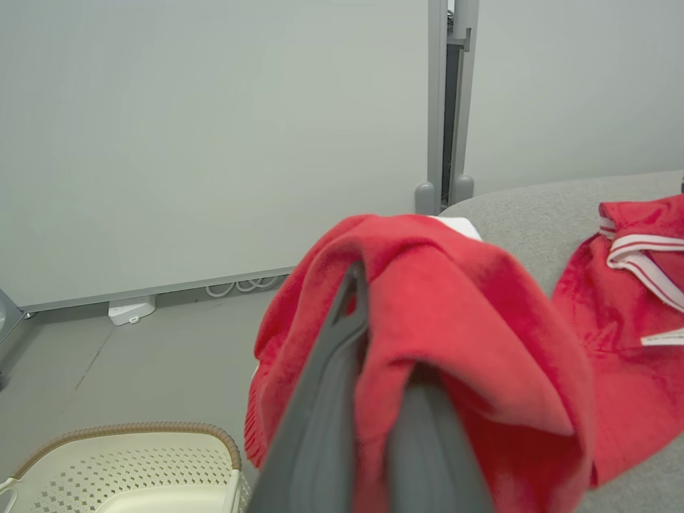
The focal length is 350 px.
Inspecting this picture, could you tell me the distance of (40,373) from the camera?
2.464 ft

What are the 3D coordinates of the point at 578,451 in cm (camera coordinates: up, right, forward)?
(-4.4, 5.3, 7.3)

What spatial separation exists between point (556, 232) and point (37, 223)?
33.87 inches

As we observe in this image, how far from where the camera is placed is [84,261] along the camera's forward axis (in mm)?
743

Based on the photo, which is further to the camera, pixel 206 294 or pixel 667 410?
pixel 206 294

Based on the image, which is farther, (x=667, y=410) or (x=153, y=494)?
(x=153, y=494)

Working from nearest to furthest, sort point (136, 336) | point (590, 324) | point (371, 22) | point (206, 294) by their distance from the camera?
point (590, 324), point (371, 22), point (136, 336), point (206, 294)

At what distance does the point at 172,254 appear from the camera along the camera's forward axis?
0.745 metres

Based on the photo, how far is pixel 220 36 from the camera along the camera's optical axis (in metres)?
0.513

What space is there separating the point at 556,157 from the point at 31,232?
40.63 inches

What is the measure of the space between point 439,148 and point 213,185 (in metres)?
0.422

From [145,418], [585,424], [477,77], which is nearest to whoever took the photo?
[585,424]

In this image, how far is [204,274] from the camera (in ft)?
2.573

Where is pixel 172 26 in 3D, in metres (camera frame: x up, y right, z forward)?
(0.328, -0.241, 0.502)

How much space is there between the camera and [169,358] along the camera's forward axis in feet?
2.409

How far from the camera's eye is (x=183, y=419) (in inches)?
24.41

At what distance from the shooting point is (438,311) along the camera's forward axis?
71 mm

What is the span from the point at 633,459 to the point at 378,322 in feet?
0.621

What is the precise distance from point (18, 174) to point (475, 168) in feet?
2.698

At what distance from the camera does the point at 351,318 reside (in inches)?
3.08

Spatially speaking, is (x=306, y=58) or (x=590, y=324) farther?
(x=306, y=58)

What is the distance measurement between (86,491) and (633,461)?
0.639 m

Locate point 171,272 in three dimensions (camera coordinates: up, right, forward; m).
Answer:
(-0.034, -0.363, 0.773)
